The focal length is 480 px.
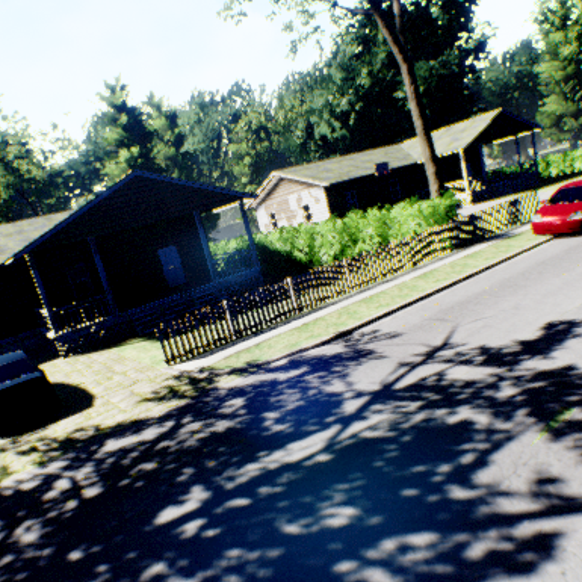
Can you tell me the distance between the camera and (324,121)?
59226mm

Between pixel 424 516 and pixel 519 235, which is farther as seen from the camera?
pixel 519 235

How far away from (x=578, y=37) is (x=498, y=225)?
57.0 m

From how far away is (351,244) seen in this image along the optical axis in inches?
979

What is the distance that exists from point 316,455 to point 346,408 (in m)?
1.49

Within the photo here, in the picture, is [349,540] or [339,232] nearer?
[349,540]

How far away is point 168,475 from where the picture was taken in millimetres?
7355

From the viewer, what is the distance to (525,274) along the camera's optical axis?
1449 centimetres

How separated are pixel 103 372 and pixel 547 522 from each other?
13.5 meters

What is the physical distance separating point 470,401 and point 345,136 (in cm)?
5685

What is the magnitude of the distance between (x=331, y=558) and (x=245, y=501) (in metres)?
1.69

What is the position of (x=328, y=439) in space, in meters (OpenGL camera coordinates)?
(0.56, -2.29, -7.38)

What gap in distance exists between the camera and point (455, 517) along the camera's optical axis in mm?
5102

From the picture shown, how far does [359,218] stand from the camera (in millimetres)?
23797

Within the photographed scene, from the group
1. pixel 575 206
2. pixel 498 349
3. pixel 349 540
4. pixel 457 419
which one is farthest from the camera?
pixel 575 206

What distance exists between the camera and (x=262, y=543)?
5.32 meters

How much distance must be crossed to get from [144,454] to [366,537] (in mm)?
4718

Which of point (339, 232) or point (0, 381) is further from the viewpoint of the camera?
point (339, 232)

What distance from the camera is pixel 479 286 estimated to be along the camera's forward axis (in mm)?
14410

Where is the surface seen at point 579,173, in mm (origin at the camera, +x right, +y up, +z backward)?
(24690, 10018, -44365)

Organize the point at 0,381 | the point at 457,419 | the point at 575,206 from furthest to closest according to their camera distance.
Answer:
the point at 575,206 → the point at 0,381 → the point at 457,419

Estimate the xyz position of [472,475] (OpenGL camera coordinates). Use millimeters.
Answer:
(2113, -2186, -5752)

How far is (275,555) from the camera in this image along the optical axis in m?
5.08
